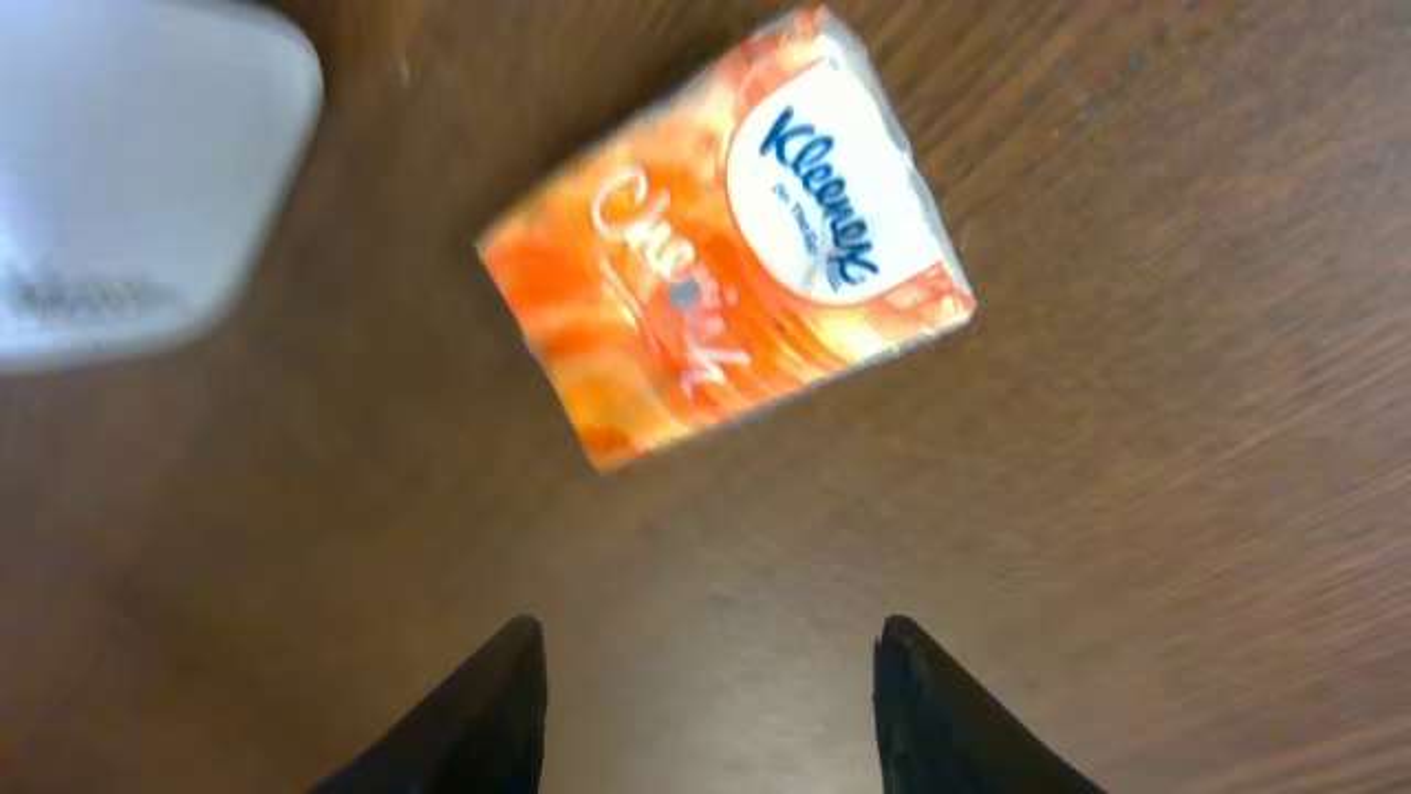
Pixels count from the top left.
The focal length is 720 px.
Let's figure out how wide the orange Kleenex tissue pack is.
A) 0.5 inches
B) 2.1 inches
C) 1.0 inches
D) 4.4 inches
B
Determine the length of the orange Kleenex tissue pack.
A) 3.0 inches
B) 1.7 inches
A
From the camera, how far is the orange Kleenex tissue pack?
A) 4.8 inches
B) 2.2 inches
A
